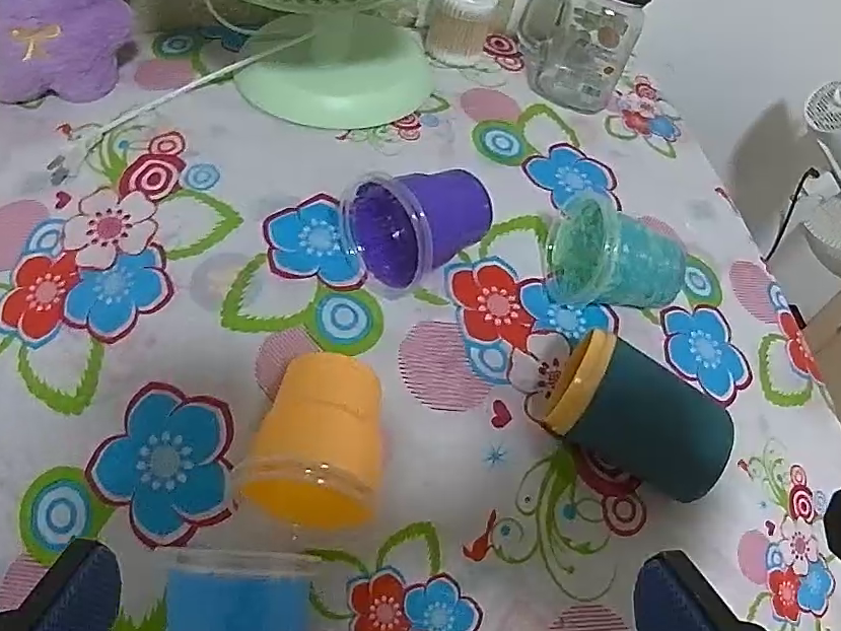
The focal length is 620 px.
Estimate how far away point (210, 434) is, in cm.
34.0
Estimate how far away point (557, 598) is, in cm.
31.6
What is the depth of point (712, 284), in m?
0.45
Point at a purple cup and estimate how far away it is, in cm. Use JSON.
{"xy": [398, 206], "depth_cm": 38.1}
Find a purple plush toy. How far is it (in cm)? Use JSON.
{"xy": [60, 18], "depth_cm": 39.4}
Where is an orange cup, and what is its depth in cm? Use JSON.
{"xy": [313, 467], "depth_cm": 26.2}
